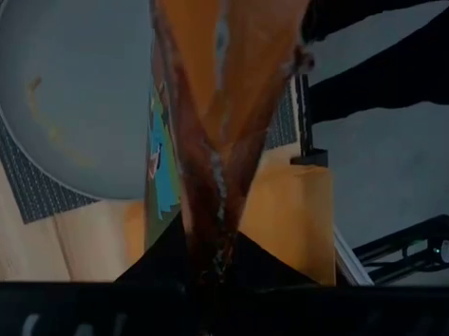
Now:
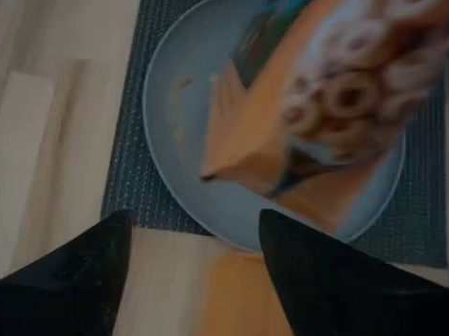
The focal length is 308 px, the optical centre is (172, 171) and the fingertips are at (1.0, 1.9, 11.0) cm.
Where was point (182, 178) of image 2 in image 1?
[73, 171]
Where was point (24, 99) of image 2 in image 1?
out of view
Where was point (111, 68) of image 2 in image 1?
out of view
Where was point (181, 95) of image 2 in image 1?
[38, 95]
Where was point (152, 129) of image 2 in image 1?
[27, 140]
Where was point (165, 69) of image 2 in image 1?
[10, 79]
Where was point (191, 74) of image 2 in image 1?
[37, 73]
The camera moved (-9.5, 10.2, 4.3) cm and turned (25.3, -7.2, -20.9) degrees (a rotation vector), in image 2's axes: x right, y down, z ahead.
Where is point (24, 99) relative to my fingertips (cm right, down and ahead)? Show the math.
Same point in image 1: out of view, so can't triangulate
Depth by eye ≈ 27.5 cm
Right of the camera = (x − centre x) × depth / focal length = (24 − 172) × 27.5 / 308 = -13.2 cm
Down from the camera = (y − centre y) × depth / focal length = (99 − 171) × 27.5 / 308 = -6.4 cm
Offset = (right, down, depth) − fingertips = (-13.2, -6.4, 27.5) − (1.0, 1.9, 11.0) = (-14.2, -8.3, 16.5) cm
Between the fingers? no
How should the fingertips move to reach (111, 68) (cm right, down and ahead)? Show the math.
Same point in image 1: out of view, so can't triangulate
Depth by eye ≈ 29.3 cm
Right of the camera = (x − centre x) × depth / focal length = (111 − 172) × 29.3 / 308 = -5.8 cm
Down from the camera = (y − centre y) × depth / focal length = (68 − 171) × 29.3 / 308 = -9.8 cm
Offset = (right, down, depth) − fingertips = (-5.8, -9.8, 29.3) − (1.0, 1.9, 11.0) = (-6.8, -11.7, 18.3) cm
Between the fingers? no
